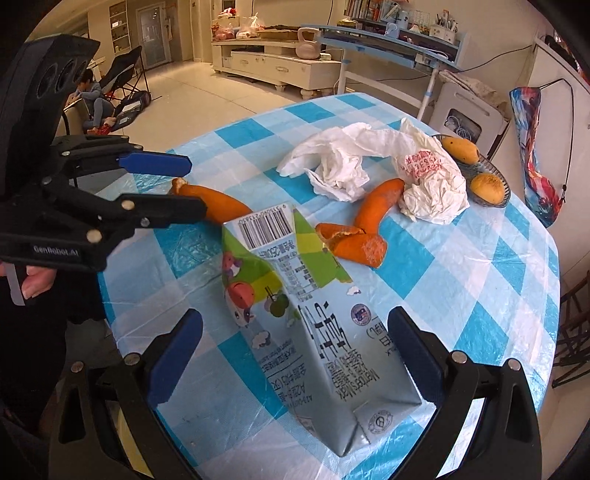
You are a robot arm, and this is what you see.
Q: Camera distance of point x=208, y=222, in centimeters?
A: ~16.7 cm.
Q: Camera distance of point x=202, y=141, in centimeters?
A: ~23.3 cm.
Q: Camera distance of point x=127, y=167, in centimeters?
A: ~12.9 cm.
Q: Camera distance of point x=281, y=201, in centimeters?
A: ~18.4 cm.
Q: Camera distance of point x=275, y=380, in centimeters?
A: ~9.0 cm.
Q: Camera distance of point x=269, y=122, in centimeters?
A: ~26.4 cm.
